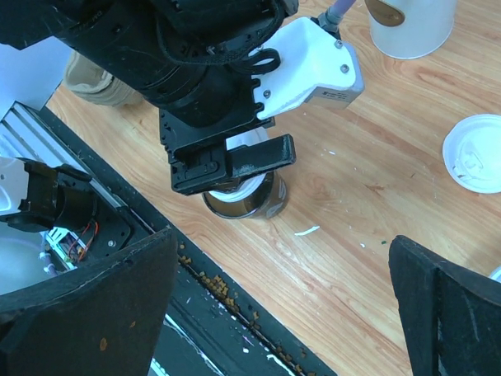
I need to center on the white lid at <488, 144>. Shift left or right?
Right.
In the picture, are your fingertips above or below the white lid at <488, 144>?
Below.
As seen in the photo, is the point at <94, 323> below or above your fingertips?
Below.
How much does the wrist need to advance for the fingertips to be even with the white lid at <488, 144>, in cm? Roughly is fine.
Around 22 centimetres.
